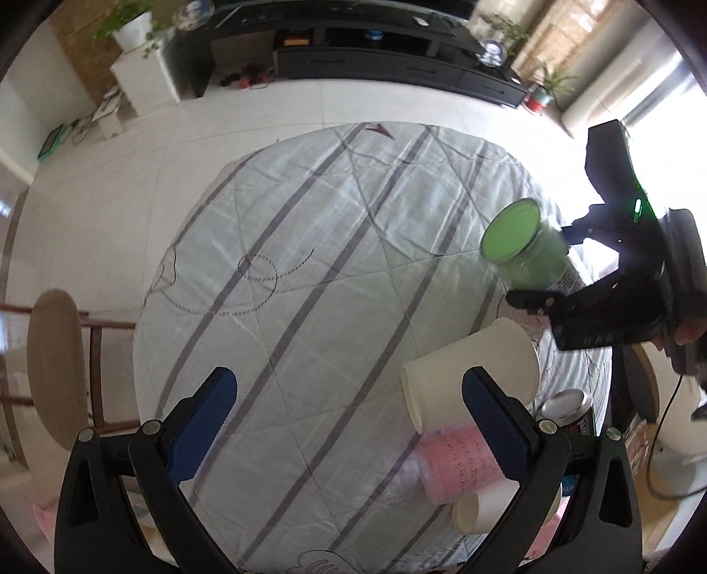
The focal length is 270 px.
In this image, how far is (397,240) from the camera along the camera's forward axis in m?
0.223

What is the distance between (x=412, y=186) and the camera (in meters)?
0.235

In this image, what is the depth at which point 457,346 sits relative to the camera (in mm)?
164

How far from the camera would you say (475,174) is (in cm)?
25.0

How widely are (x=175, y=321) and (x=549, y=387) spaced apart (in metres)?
0.362

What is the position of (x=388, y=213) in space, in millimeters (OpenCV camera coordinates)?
(35, -66, 227)

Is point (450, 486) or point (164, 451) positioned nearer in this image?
point (164, 451)

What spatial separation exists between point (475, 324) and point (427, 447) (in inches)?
4.40

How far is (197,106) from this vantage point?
104.7 centimetres

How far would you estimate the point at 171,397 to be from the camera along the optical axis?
174 millimetres

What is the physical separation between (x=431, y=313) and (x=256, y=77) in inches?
62.01

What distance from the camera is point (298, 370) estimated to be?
0.635ft

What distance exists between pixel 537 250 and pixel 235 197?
243mm

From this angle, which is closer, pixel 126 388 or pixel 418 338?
pixel 418 338

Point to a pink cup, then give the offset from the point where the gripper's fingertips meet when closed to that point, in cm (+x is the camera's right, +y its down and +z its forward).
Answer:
(459, 459), offset (7.8, 8.2, 1.9)

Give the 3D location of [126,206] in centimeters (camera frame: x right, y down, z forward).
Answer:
(-102.4, -38.8, 90.6)

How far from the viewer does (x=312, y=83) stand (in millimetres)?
1139

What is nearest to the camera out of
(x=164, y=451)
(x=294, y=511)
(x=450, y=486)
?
(x=164, y=451)
